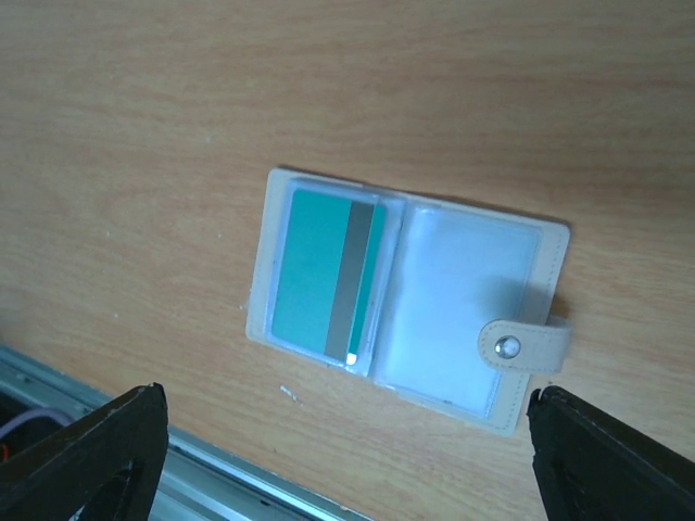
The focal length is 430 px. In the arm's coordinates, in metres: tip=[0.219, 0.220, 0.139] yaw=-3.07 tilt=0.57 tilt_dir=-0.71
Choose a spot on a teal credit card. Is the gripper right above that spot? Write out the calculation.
Teal credit card: at (333, 236)
Where the gripper would land: (455, 313)
Gap right in the picture ≈ -0.063 m
Gap up in the picture ≈ 0.038 m
Picture right, in the arm's axes = (cos(yaw), sin(yaw)) = (cos(-3.07), sin(-3.07)) = (-0.997, -0.072)
Picture up, in the arm's axes = (-sin(yaw), cos(yaw)) = (0.072, -0.997)
Move = gap right × picture right + gap up × picture up = -0.063 × (-0.997, -0.072) + 0.038 × (0.072, -0.997) = (0.066, -0.033) m
New position = tip + move = (0.219, 0.220) + (0.066, -0.033) = (0.285, 0.187) m
Length of the move = √(0.066² + (-0.033)²) = 0.074 m
Lined up (within 0.02 m)? 0.074 ≥ 0.02, so no
